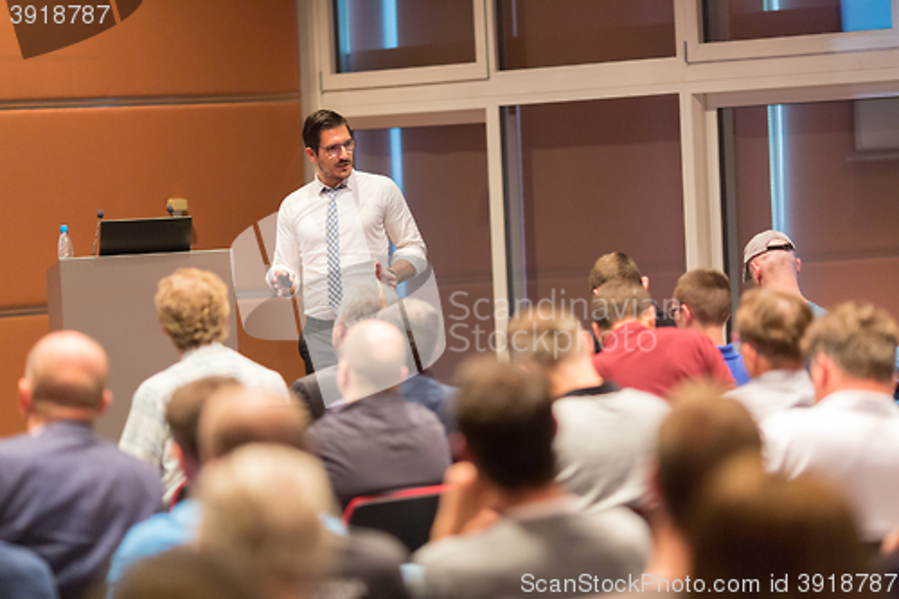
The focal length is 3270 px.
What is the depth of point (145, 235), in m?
11.25
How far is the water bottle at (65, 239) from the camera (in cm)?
1183.5
